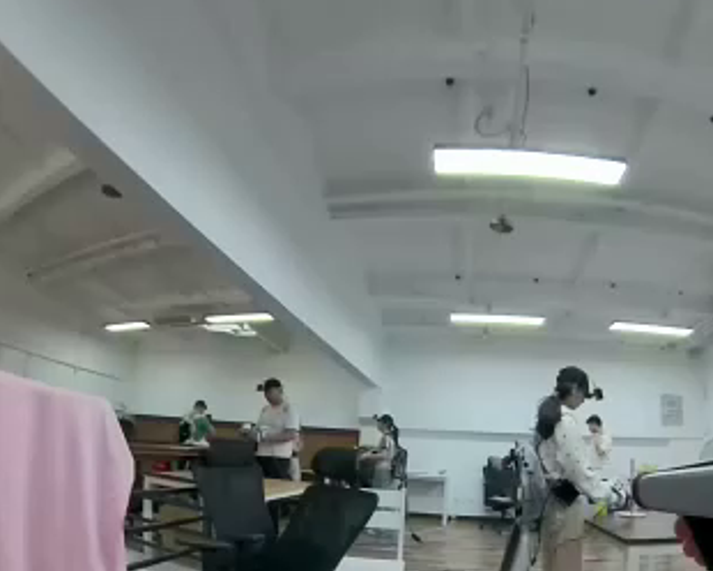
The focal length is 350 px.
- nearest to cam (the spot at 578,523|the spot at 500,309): The spot at 578,523.
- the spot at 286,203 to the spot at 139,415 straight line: 5.72 metres.
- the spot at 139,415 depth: 6.29 metres.
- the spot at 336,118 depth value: 3.24 metres.
